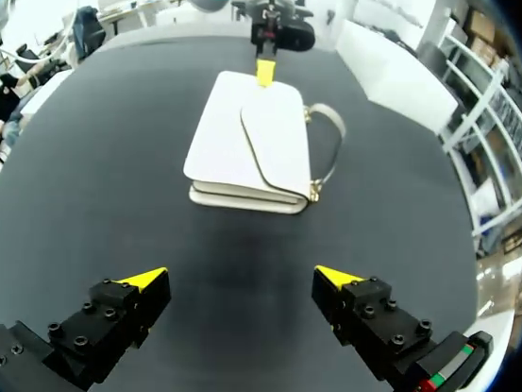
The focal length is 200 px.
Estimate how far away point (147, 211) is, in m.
0.23
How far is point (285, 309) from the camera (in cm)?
18.6
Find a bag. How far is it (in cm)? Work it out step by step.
Position in the image: (230, 145)
Endpoints: (193, 135), (308, 148)
Apparent size = sqrt((308 - 193)^2 + (148 - 135)^2) = 116 px
Physical size: about 12.8 cm
Distance from the camera = focal length * physical size / apparent size = 200 * 12.8 / 116 = 22.1 cm
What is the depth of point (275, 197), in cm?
20.0
